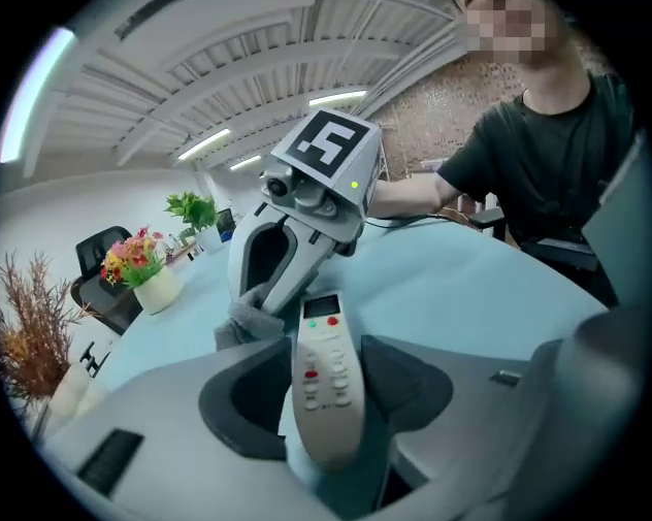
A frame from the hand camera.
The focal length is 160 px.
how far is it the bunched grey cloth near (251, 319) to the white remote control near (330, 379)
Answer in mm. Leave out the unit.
67
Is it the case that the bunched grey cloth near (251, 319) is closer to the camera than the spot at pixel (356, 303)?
yes
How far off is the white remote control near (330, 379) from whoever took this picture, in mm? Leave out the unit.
75
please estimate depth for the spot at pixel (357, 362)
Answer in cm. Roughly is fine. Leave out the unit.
8
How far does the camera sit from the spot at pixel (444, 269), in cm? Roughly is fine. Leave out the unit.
15
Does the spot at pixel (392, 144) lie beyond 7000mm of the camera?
no
